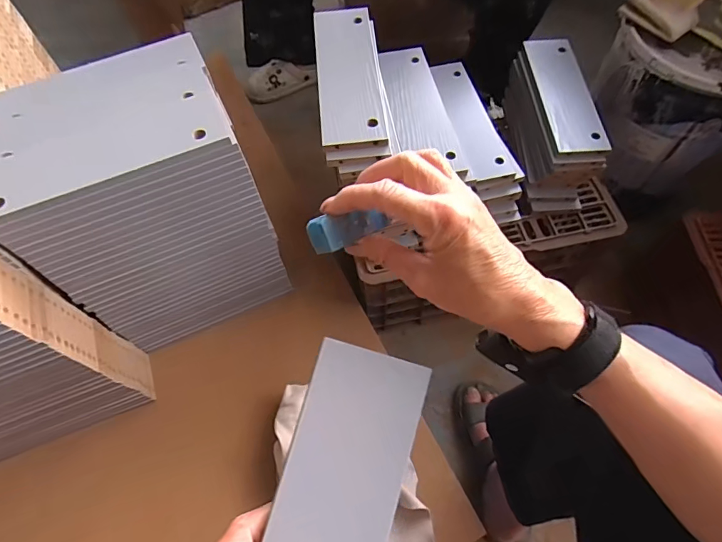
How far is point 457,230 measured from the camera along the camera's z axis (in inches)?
10.98

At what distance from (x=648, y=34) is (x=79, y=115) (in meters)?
0.855

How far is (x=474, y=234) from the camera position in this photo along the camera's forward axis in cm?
28.2

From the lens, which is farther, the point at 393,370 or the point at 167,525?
the point at 167,525

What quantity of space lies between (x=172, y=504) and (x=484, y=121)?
0.791 m

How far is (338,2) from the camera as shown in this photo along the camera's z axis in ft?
3.796

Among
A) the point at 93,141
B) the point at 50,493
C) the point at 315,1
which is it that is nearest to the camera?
the point at 93,141

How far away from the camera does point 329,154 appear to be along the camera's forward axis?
537 mm

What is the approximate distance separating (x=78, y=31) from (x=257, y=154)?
0.669 meters

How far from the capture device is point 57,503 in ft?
2.124

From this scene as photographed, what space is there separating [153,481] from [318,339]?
13.37 inches

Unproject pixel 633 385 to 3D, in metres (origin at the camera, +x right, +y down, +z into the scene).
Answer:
(0.178, 0.075, 0.286)

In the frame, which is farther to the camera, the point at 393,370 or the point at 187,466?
the point at 187,466

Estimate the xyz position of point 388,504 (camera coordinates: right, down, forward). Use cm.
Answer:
(1.9, 15.9, 30.0)

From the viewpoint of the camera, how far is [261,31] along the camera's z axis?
103.8cm

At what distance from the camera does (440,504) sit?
63.4 centimetres

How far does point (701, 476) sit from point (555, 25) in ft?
5.822

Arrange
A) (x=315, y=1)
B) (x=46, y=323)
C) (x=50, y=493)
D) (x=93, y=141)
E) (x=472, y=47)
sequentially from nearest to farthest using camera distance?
(x=46, y=323) → (x=93, y=141) → (x=50, y=493) → (x=472, y=47) → (x=315, y=1)

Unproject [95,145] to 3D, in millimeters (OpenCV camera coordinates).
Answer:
(-353, -166, 584)

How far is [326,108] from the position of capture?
21.92 inches

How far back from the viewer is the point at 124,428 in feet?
2.320

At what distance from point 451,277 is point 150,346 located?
0.619m
